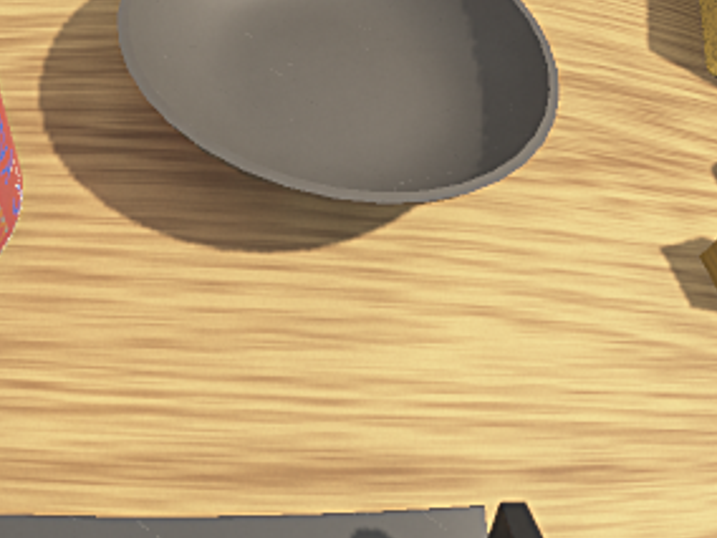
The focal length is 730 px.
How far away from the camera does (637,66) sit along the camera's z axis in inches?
10.19

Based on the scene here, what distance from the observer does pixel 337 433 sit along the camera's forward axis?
0.161 metres

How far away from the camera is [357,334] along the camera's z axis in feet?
0.574

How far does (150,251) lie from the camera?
0.570 ft

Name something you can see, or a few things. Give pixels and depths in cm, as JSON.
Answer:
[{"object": "bowl", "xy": [339, 54], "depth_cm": 21.8}]

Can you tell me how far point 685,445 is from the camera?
0.594 feet

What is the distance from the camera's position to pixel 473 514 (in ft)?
0.426

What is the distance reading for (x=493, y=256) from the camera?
0.196 meters
